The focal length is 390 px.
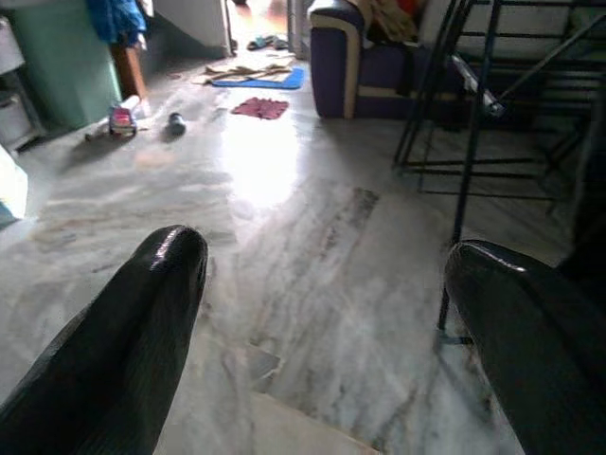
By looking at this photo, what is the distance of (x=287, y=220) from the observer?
130.2 cm

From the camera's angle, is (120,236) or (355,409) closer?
(355,409)

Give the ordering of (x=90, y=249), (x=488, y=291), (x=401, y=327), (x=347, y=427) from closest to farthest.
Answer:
(x=488, y=291)
(x=347, y=427)
(x=401, y=327)
(x=90, y=249)

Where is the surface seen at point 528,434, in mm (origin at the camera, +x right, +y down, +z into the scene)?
(43, 40, 73)

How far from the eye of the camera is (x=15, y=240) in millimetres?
1230

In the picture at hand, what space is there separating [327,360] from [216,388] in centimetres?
25.9

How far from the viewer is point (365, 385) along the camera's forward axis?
85.9 cm

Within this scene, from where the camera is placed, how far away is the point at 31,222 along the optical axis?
4.256 ft

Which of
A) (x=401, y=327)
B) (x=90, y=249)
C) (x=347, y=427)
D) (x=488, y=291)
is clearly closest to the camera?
(x=488, y=291)

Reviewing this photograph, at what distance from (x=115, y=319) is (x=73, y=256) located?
1301mm

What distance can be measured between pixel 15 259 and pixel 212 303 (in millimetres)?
653

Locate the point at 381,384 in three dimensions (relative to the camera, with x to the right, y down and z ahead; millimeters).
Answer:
(171, 353, 861)

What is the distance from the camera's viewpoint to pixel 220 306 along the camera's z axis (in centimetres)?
102.3

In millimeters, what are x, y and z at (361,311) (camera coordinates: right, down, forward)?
(148, 221, 1012)

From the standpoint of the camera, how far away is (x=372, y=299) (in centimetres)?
104.3

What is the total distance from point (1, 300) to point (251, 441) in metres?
0.801

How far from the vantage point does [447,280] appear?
103 mm

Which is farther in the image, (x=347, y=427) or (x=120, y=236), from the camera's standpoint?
(x=120, y=236)

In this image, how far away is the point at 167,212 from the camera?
1335mm

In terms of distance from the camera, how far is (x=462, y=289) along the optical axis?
0.311ft

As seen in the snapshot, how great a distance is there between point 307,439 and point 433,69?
3.225 feet

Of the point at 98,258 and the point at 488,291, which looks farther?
the point at 98,258

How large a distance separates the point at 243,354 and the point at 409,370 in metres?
0.390
